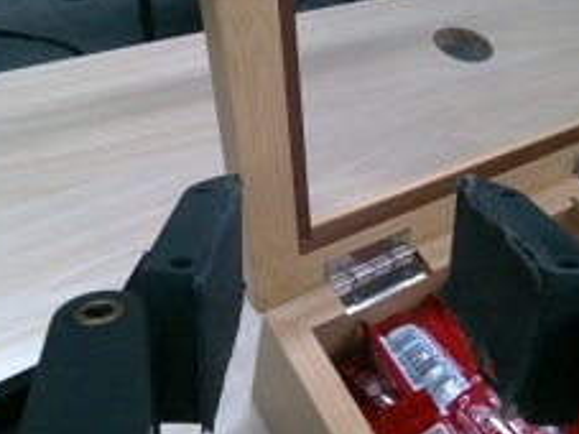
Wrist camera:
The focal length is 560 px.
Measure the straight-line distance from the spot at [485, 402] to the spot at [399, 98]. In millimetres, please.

107 mm

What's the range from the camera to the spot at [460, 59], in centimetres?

19.7 cm

